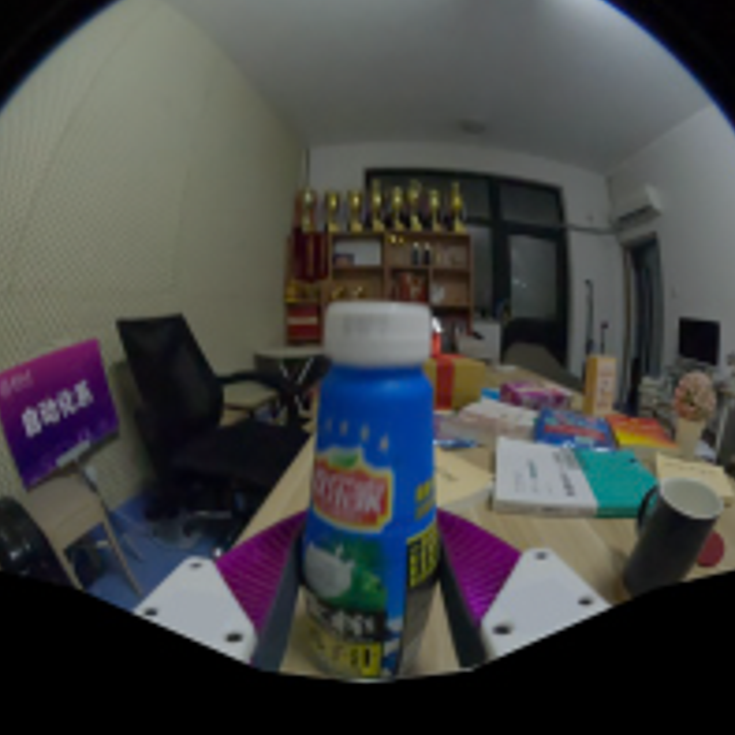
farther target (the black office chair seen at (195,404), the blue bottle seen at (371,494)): black office chair
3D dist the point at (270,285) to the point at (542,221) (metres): 3.14
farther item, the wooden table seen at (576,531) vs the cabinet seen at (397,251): cabinet
